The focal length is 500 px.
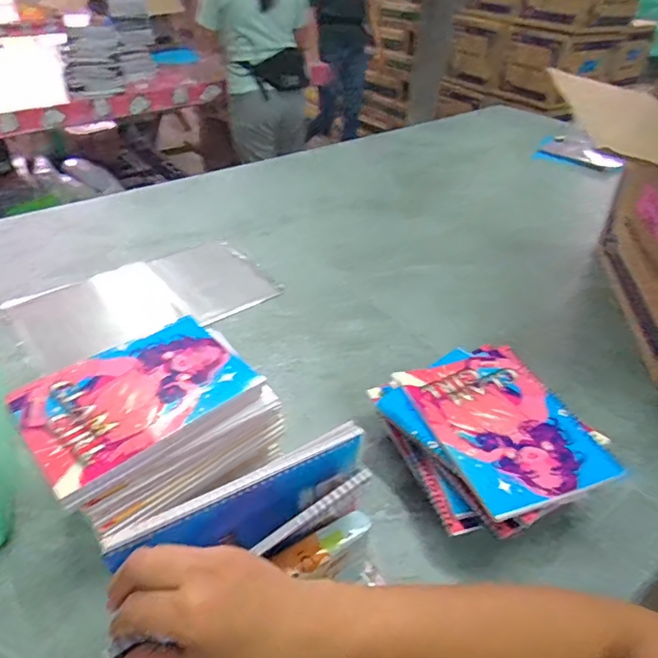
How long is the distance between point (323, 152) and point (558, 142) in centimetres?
70.8

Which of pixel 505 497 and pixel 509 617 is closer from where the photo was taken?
pixel 509 617

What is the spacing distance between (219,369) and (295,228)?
72.9 cm

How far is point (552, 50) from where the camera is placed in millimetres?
2181

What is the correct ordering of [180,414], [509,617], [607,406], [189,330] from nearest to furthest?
[509,617]
[180,414]
[189,330]
[607,406]

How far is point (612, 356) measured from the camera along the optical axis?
0.787m

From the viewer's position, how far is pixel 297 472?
408mm

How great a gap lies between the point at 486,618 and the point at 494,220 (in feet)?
3.461

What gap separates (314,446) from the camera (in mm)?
395

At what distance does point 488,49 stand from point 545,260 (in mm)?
1671

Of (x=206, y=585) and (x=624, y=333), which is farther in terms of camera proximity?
(x=624, y=333)

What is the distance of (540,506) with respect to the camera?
18.03 inches

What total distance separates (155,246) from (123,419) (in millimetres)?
782

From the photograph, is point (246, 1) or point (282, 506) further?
point (246, 1)

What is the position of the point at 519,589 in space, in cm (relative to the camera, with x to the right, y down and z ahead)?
(12.5, 17.1, 33.1)

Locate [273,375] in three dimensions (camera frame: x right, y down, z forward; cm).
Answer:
(-8.1, 6.8, 73.1)

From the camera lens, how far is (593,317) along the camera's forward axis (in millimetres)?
831

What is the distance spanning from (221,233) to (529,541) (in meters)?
0.928

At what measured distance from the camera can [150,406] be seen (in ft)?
1.544

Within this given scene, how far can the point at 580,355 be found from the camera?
81.2 cm

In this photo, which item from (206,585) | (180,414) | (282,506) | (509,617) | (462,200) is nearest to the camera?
(206,585)

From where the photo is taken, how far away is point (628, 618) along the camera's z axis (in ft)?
1.052

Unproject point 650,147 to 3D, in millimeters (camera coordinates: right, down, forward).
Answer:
(543, -307, 851)
